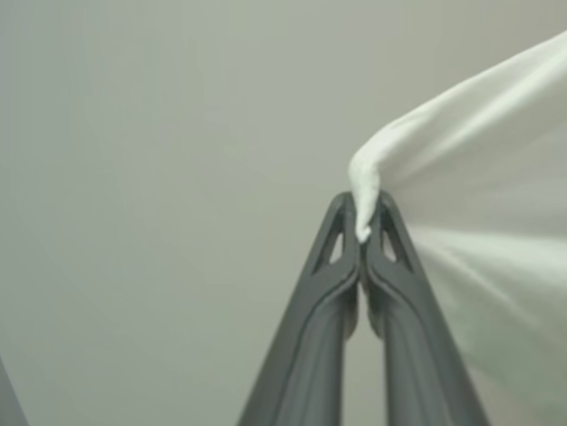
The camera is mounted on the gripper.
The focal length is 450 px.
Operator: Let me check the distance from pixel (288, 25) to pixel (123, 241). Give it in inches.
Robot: approx. 8.7 inches
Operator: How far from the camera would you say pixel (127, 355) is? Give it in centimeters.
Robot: approx. 41.4 centimeters
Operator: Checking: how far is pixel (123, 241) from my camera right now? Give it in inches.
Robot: approx. 15.3 inches
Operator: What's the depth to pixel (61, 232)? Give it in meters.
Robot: approx. 0.395 meters
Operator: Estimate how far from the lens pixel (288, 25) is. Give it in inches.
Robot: approx. 11.7 inches
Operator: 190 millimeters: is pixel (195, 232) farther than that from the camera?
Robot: yes
